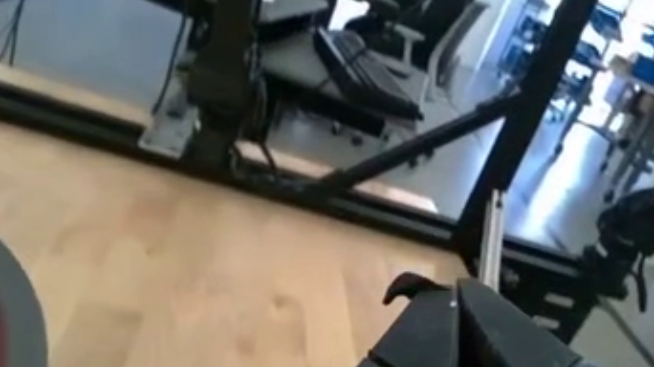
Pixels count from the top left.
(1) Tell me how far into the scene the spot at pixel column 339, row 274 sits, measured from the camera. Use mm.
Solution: Estimated at 695 millimeters.
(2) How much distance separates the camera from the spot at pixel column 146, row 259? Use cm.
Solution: Depth: 59.8 centimeters.
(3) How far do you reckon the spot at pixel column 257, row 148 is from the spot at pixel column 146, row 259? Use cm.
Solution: roughly 29.3 centimeters
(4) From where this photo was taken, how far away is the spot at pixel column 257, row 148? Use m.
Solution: Around 0.855 meters.
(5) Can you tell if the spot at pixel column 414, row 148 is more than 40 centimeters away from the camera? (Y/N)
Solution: Y.
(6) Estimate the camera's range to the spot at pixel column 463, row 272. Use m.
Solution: Its depth is about 0.805 meters.
